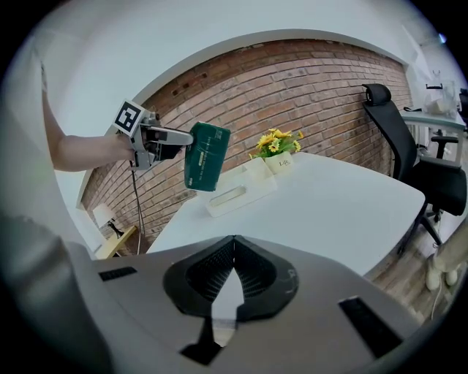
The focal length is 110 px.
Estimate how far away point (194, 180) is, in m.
0.249
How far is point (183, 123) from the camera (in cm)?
54.8
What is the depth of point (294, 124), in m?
0.536
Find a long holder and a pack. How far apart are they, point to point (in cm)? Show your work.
Long holder: at (238, 191), depth ≈ 33.5 cm
Pack: at (205, 155), depth ≈ 23.6 cm
Gap across the image ≈ 11.2 cm
Depth gap = 33.5 − 23.6 = 9.9 cm
Total distance = √(gap across the image² + depth gap²) = √(11.2² + 9.9²) = 14.9 cm
